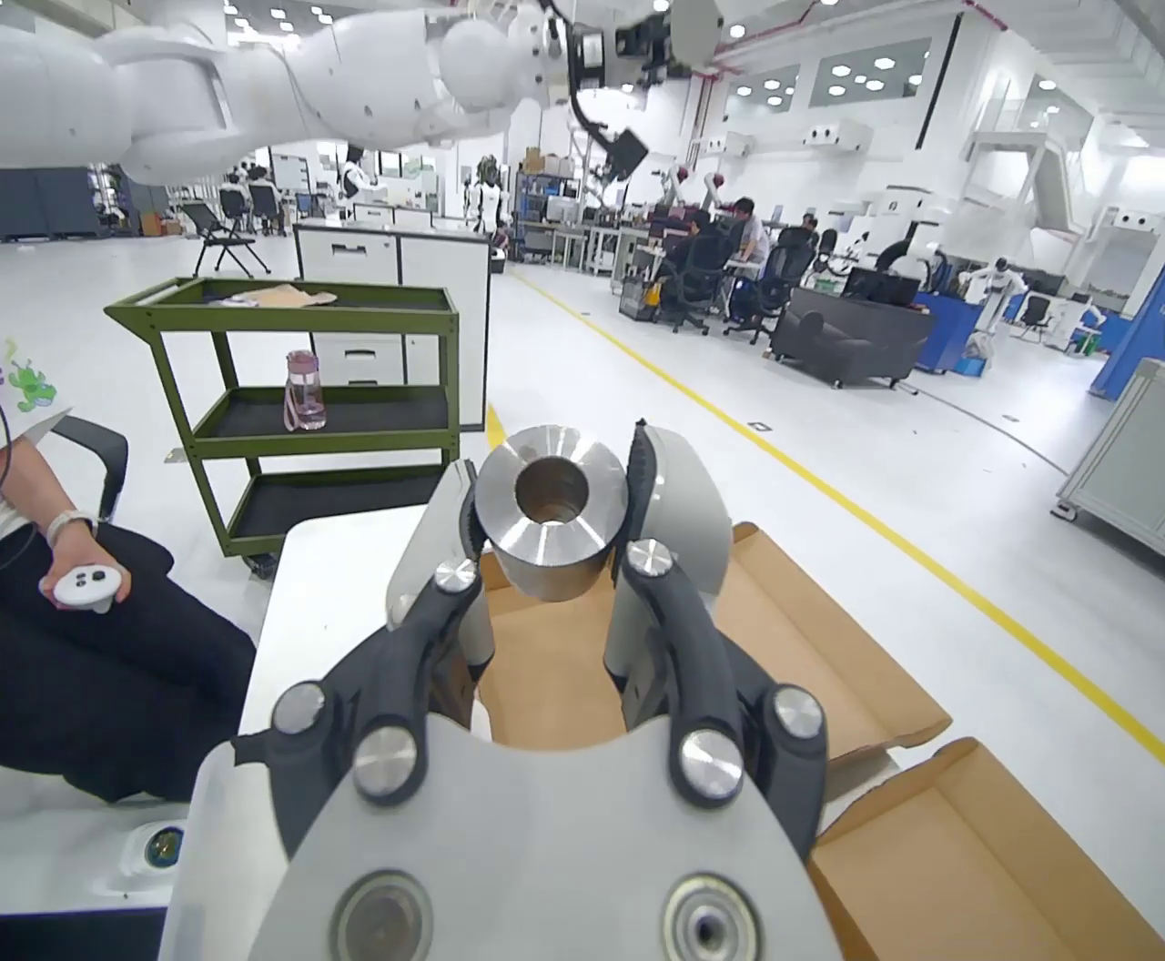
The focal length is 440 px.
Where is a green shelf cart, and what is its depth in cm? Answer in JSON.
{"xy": [366, 419], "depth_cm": 124.6}
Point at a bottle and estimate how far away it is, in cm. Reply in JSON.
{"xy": [305, 411], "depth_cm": 116.7}
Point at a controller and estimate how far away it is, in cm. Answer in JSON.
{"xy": [98, 591], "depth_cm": 49.9}
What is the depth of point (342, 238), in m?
1.525
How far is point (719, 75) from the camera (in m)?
5.257
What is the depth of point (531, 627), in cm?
50.1
